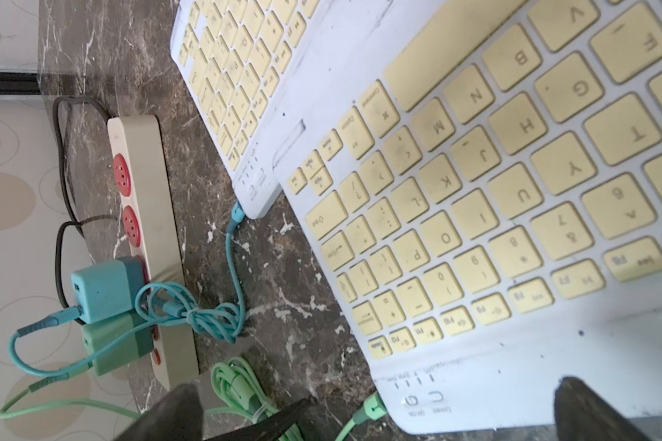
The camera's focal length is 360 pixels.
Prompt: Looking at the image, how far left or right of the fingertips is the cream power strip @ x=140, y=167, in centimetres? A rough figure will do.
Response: From here, 21 centimetres to the left.

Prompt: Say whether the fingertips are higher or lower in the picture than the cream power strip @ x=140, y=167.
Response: The fingertips are lower in the picture.

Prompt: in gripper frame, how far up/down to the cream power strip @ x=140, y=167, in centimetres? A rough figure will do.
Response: You'd move 4 centimetres down.

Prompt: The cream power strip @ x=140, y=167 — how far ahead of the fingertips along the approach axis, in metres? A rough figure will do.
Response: It's 0.23 metres.

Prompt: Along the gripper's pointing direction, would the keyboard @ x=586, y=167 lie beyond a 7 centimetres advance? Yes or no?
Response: no

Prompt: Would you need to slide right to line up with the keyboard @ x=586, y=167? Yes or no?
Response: yes

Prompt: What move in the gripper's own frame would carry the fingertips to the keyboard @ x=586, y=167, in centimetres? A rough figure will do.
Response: Move the gripper 6 centimetres to the right, 5 centimetres up and 4 centimetres forward.

